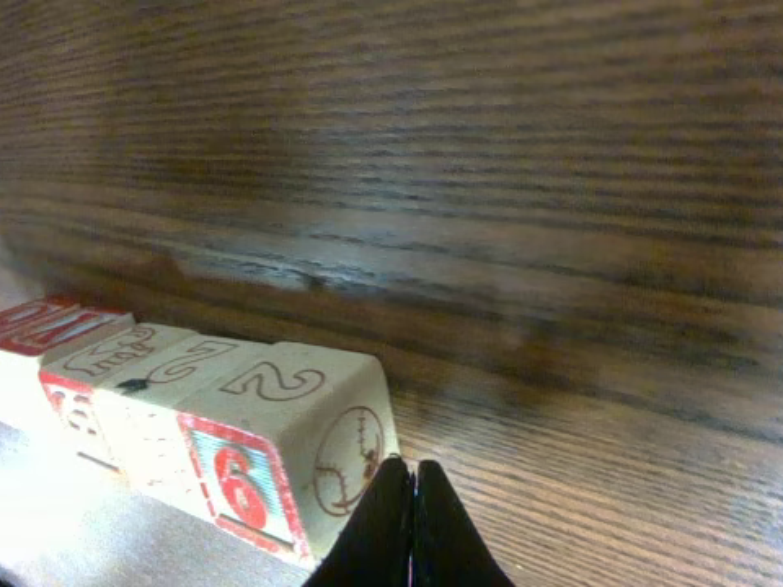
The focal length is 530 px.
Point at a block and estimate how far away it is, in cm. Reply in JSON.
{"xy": [287, 424], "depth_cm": 9.1}
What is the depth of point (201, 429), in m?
0.098
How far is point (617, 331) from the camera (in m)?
0.080
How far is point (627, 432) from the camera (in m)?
0.085
